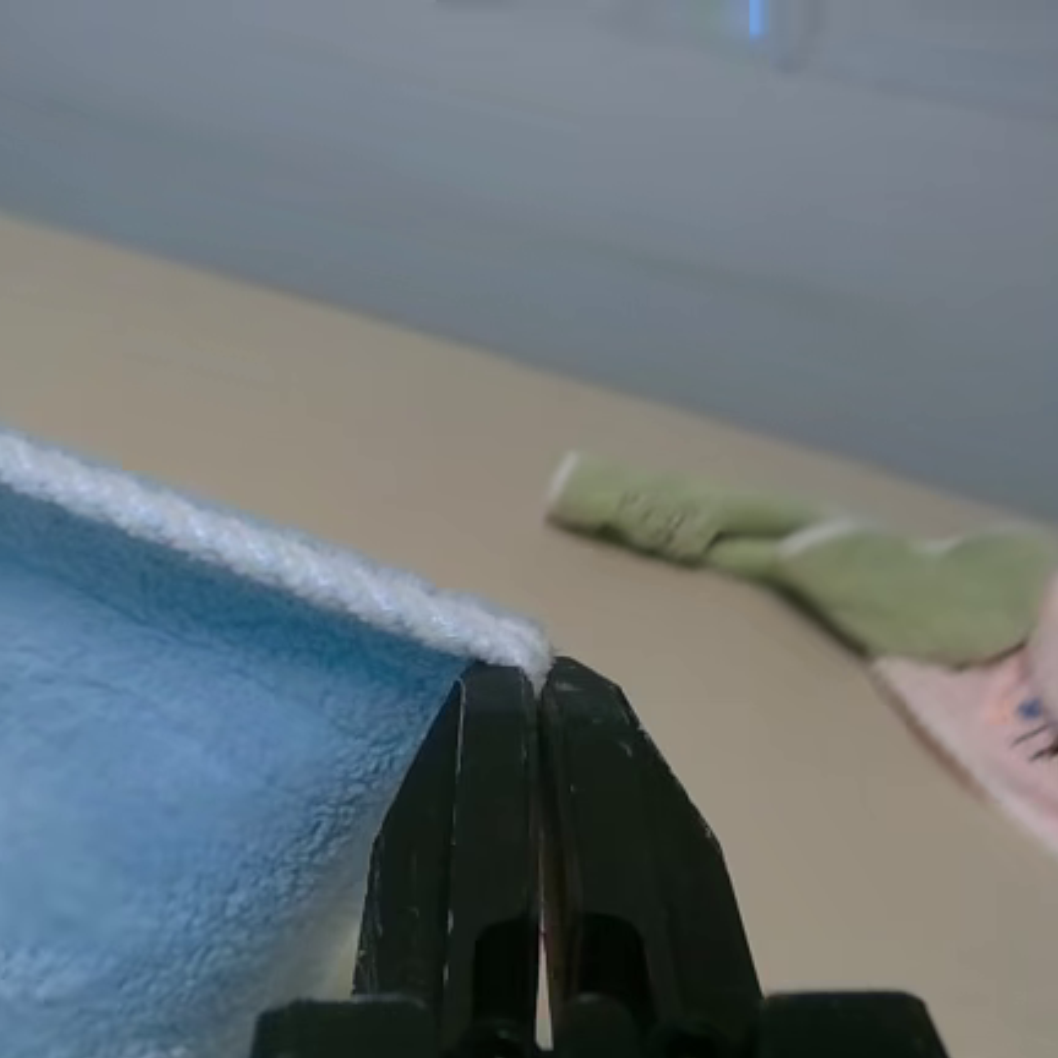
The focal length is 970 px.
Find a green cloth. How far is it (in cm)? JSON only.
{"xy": [956, 601], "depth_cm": 55.2}
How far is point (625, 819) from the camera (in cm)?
9.1
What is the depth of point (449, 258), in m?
1.099
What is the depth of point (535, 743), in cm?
10.5
